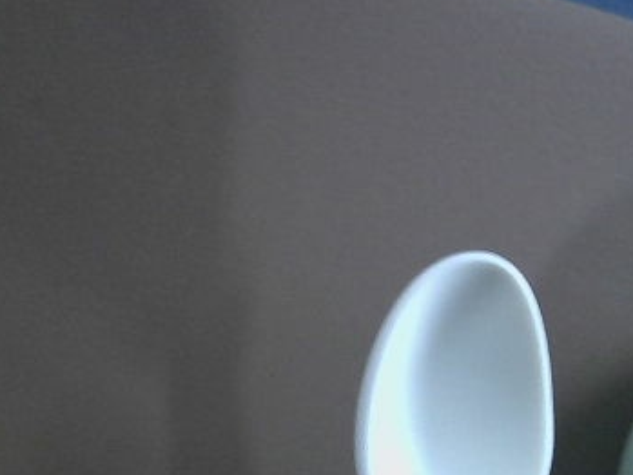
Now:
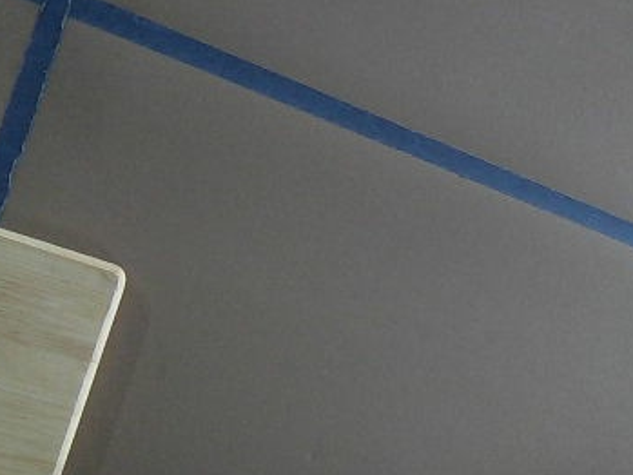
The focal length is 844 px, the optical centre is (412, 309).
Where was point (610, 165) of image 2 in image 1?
out of view
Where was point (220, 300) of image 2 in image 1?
out of view
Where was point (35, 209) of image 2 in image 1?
out of view
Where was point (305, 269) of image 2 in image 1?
out of view
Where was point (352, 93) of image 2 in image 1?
out of view
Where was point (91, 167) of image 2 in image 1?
out of view
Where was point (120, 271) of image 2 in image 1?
out of view
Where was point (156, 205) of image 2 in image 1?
out of view
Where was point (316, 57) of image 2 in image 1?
out of view
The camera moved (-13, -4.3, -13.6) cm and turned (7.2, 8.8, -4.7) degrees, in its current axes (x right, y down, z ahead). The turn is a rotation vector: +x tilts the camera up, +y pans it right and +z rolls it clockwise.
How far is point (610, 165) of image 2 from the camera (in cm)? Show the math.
Same point in image 1: out of view, so can't triangulate
Estimated depth ≈ 37.8 cm
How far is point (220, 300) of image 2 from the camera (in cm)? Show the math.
Same point in image 1: out of view, so can't triangulate
Estimated depth ≈ 32.2 cm
